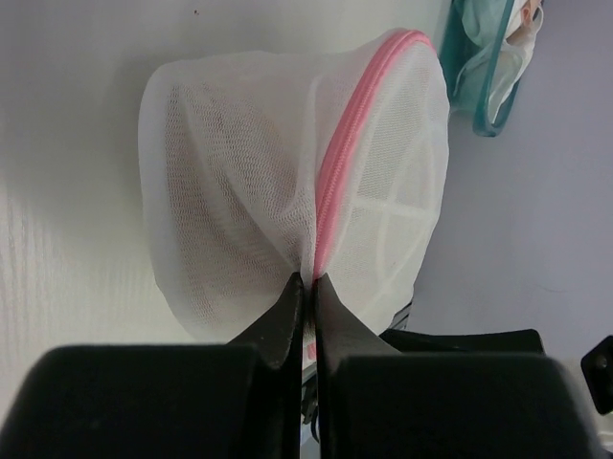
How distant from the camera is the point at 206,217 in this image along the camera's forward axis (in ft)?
0.543

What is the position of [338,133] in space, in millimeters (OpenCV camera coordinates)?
(10, -36, 138)

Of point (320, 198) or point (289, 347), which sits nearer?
point (289, 347)

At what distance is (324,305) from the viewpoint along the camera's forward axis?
0.349 ft

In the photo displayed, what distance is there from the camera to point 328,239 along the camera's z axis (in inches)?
5.52

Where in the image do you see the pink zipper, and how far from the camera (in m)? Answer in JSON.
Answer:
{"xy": [336, 143], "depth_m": 0.137}

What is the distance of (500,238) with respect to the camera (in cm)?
71.8

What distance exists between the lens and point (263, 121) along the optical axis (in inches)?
6.02

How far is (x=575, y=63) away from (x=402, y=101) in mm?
658

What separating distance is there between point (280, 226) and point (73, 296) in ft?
0.470

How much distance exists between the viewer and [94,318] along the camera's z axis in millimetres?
220

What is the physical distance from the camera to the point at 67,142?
181mm

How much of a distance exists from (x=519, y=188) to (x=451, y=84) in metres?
0.250

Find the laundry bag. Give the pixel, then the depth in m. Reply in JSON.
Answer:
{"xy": [287, 162], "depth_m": 0.145}

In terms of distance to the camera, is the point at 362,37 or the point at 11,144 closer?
the point at 11,144

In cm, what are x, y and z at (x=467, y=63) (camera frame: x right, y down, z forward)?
(23.6, -25.5, 56.3)

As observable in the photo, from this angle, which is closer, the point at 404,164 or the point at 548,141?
the point at 404,164

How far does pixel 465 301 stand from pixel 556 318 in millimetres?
162

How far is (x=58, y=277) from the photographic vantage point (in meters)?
0.197
